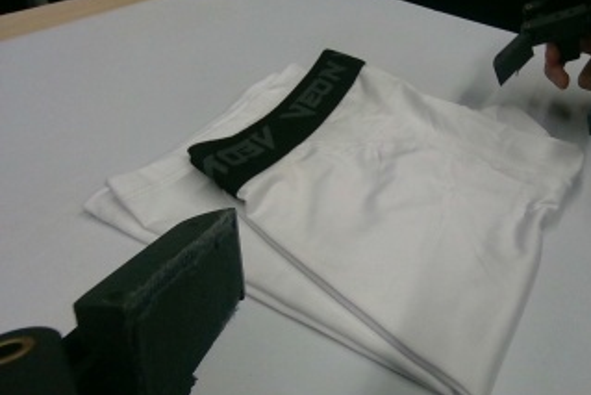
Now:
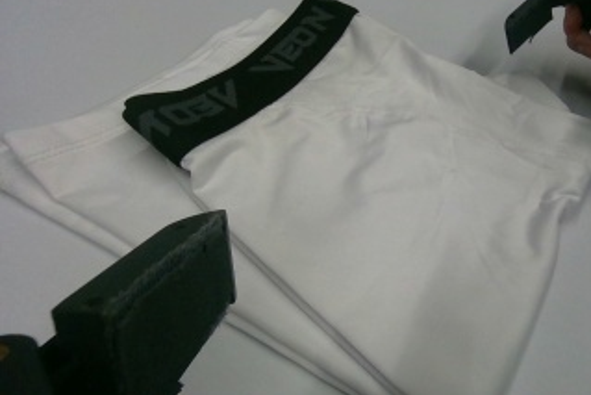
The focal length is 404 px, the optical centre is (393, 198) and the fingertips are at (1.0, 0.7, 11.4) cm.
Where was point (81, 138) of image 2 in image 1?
[158, 179]
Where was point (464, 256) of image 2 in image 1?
[463, 257]
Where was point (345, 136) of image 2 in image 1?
[362, 166]
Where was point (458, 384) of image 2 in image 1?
[464, 352]
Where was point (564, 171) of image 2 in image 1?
[544, 185]
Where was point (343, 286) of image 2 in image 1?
[369, 283]
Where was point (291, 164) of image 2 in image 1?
[321, 191]
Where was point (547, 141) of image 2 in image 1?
[529, 161]
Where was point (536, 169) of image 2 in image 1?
[520, 185]
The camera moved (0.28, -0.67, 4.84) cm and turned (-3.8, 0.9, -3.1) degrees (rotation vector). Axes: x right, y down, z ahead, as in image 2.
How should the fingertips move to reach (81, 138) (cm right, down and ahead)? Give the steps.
Match in image 1: (158, 179)
Lens distortion: small
Corrected for the turn = (158, 179) rotated by (3.8, -0.9, 3.1) degrees = (150, 139)
Shift in x = 150 - 81 = 69 px
Pixels from centre = 150 - 393 = -243 px
Depth = (focal length * move right - pixels from centre * move ahead) / shift = (404 * 0.28 - (-243) * 4.84) / 69 = (113.12 - (-1176.12)) / 69 = 1289.24 / 69 = 18.7 cm
Right of the camera: about -14.6 cm
Down from the camera: about -2.8 cm
Offset = (right, down, depth) - fingertips = (-14.6, -2.8, 18.7) - (1.0, 0.7, 11.4) = (-15.6, -3.5, 7.3) cm
If I closed now, would that point be between the fingertips? no
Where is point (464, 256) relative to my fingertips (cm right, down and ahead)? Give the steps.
Match in image 1: (463, 257)
Lens distortion: small
Corrected for the turn = (463, 257) rotated by (3.8, -0.9, 3.1) degrees = (453, 233)
Shift in y = 233 - 256 = -23 px
Pixels from centre = 233 - 198 = 35 px
Depth = (focal length * move down - pixels from centre * move ahead) / shift = (404 * (-0.67) - 35 * 4.84) / (-23) = (-270.68 - 169.4) / (-23) = -440.08 / (-23) = 19.1 cm
Right of the camera = (x - centre x) * depth / focal length = (464 - 393) * 19.1 / 404 = 3.4 cm
Down from the camera = (y - centre y) * depth / focal length = (256 - 198) * 19.1 / 404 = 2.7 cm
Offset = (right, down, depth) - fingertips = (3.4, 2.7, 19.1) - (1.0, 0.7, 11.4) = (2.4, 2.0, 7.7) cm
If I closed now, would that point be between the fingertips? no
